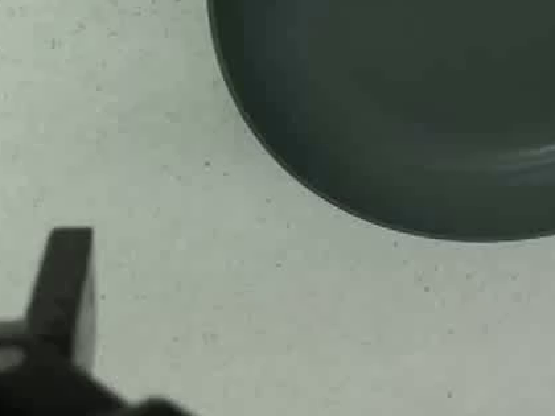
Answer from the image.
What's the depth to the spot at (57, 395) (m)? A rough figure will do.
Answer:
0.11 m.
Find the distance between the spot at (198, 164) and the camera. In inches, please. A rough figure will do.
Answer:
17 in.
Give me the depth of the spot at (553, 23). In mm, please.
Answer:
414 mm.
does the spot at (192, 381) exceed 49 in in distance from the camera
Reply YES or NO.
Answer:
NO.
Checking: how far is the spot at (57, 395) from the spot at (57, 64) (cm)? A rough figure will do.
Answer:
31 cm.
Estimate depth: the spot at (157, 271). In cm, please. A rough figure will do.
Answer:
47 cm.
